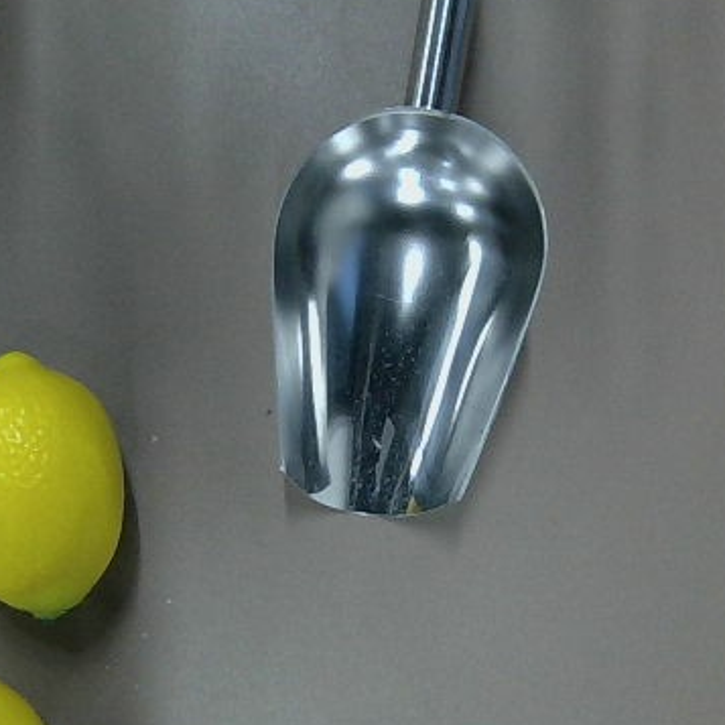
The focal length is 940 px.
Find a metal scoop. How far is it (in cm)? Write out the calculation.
Pixel: (411, 218)
Endpoints: (277, 242), (545, 242)
Size in the image = 545 − 277 = 268 px
Real size ≈ 9.6 cm
Depth = focal length × real size / size in the image = 940 × 9.6 / 268 = 33.7 cm
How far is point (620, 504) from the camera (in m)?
0.378
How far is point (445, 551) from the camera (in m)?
0.377
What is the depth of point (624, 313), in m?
0.378
